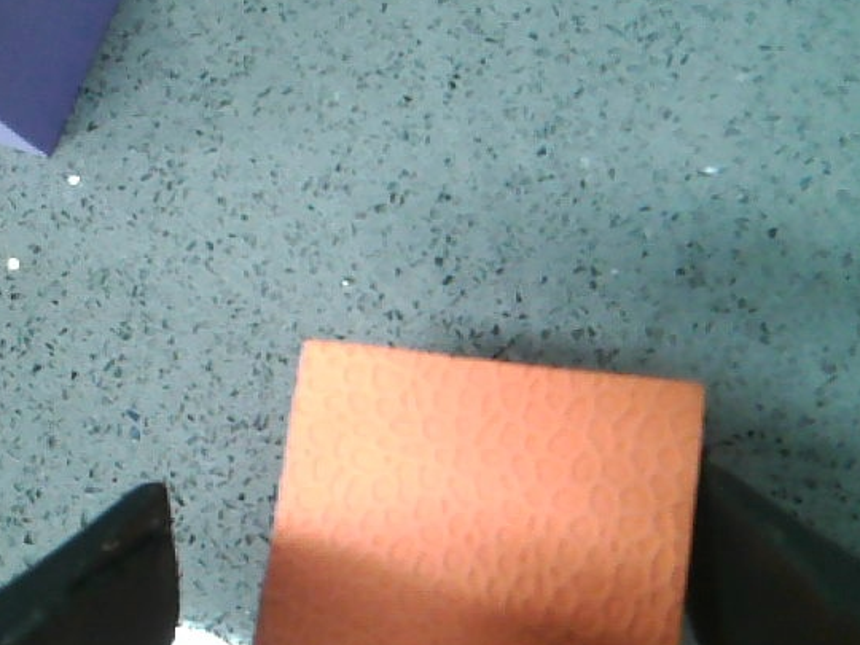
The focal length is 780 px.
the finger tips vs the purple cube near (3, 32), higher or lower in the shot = lower
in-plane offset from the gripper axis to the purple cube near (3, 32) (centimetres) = left: 9.6; up: 6.8
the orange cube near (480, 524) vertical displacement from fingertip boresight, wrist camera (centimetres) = up: 0.5
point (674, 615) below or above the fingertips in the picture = below
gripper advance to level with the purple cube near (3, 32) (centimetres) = 9.2
